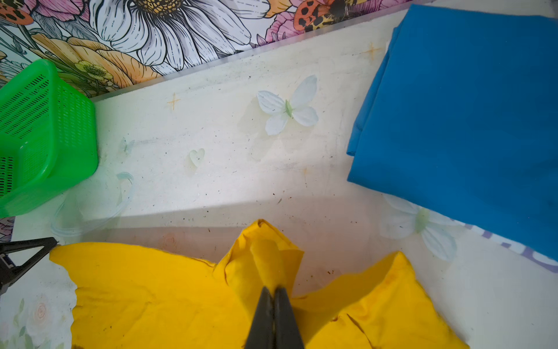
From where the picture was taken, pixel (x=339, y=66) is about 12.2 in away.
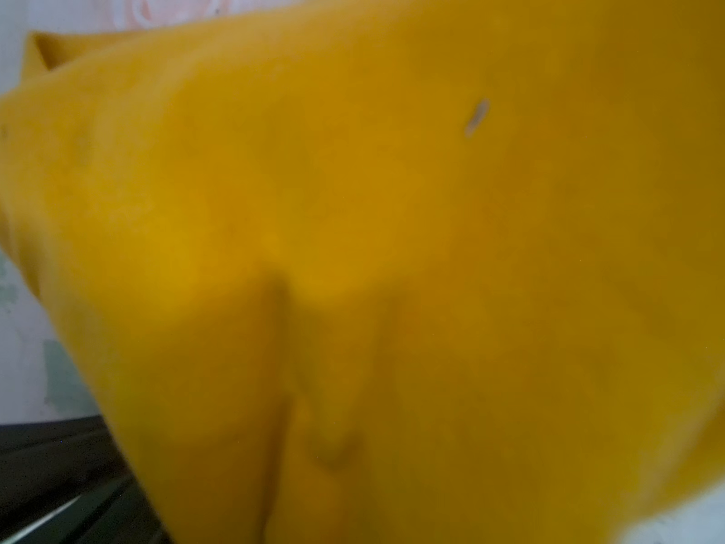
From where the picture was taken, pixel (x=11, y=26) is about 3.4 in away.
